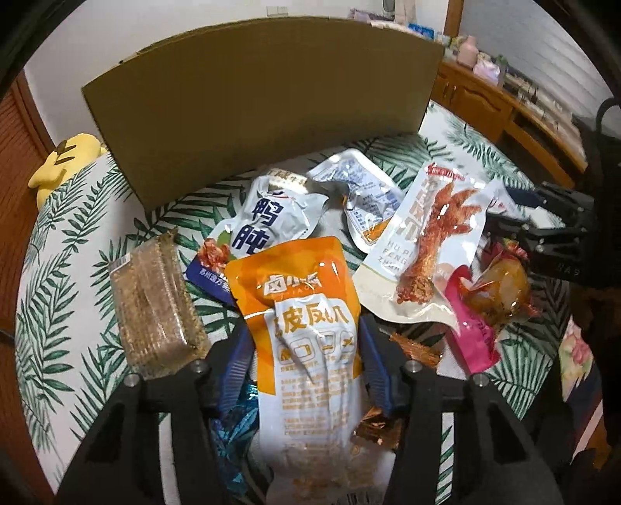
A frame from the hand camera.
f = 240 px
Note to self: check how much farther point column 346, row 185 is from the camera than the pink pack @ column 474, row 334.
5.1 centimeters.
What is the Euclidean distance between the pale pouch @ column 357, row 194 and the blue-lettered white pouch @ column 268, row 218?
6.4 centimeters.
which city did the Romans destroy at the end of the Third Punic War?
The Romans destroyed Carthage in 146 BC.
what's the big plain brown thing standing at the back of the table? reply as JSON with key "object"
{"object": "cardboard box"}
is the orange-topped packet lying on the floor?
No, it's up at the table, between the gripper's jaws.
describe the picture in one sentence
A wrist-type view of black gripper jaws around an orange and white snack packet, with other packaged snacks and a cardboard box on a round table covered in a green leaf print.
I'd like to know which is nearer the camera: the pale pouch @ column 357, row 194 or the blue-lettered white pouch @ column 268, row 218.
The blue-lettered white pouch.
